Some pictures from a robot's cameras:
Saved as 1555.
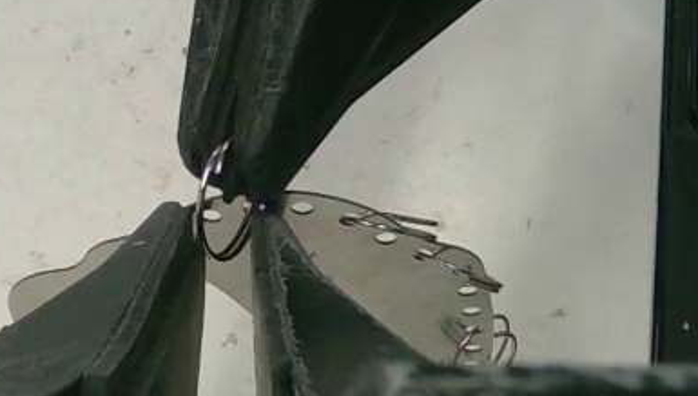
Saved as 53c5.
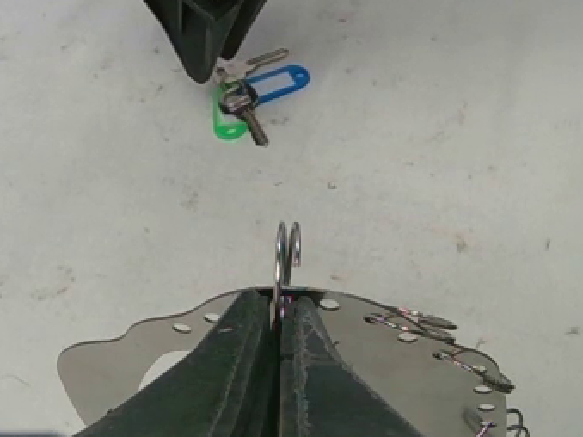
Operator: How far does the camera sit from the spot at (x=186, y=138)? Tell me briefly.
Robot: The camera depth at the spot at (x=186, y=138) is 46.4 centimeters.
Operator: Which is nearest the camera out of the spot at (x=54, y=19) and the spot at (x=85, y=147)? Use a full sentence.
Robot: Between the spot at (x=54, y=19) and the spot at (x=85, y=147), the one closer to the camera is the spot at (x=85, y=147).
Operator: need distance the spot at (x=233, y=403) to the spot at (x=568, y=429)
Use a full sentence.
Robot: In the real scene, the spot at (x=233, y=403) and the spot at (x=568, y=429) are separated by 26.7 centimeters, point to point.
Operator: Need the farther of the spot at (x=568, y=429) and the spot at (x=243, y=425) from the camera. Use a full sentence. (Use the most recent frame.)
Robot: For the spot at (x=568, y=429) versus the spot at (x=243, y=425), the deeper object is the spot at (x=568, y=429).
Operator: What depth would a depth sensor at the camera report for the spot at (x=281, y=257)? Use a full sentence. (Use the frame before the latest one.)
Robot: The distance between the lens and the spot at (x=281, y=257) is 11.2 centimeters.
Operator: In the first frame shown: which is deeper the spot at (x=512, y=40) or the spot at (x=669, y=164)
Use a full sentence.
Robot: Depth comparison of the spot at (x=512, y=40) and the spot at (x=669, y=164): the farther is the spot at (x=512, y=40).
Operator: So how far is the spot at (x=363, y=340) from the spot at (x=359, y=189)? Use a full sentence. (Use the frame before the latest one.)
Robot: The spot at (x=359, y=189) lies at a distance from the spot at (x=363, y=340) of about 33.8 centimeters.
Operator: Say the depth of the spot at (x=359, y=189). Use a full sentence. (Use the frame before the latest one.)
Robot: The z-distance from the camera to the spot at (x=359, y=189) is 42.2 centimeters.
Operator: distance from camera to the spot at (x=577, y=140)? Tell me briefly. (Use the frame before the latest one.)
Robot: The depth of the spot at (x=577, y=140) is 43.0 centimeters.
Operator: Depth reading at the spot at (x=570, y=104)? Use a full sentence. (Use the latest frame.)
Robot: The distance between the lens and the spot at (x=570, y=104) is 43.3 centimeters.
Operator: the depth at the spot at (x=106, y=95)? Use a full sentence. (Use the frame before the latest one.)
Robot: In camera coordinates, the spot at (x=106, y=95) has a depth of 48.8 centimeters.
